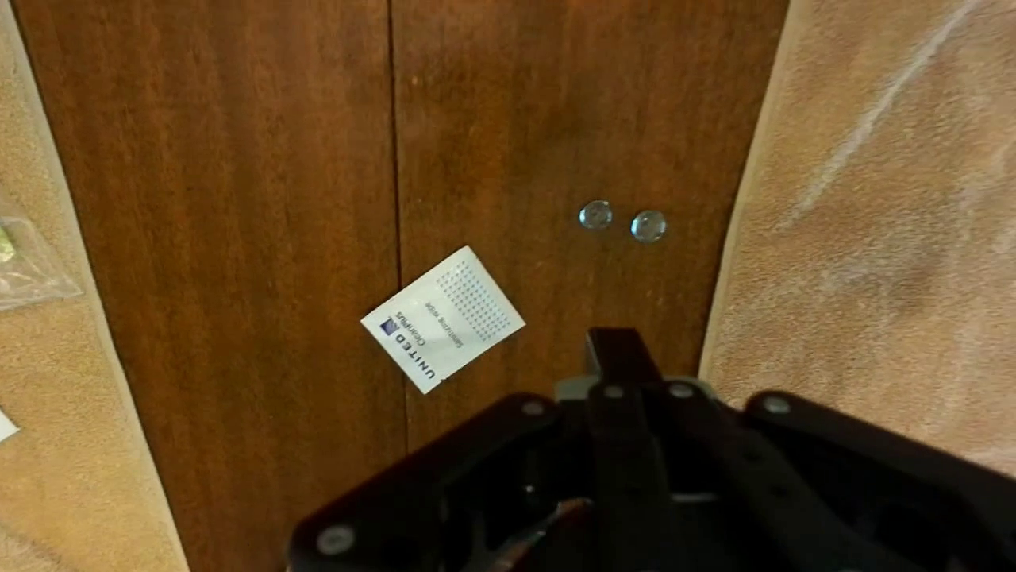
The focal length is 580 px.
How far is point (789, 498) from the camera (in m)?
0.087
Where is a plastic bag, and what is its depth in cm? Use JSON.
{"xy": [36, 280], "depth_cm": 31.2}
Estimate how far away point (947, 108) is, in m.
0.344
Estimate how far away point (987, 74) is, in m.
0.339
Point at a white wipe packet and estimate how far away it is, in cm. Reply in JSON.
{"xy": [449, 316], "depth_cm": 35.7}
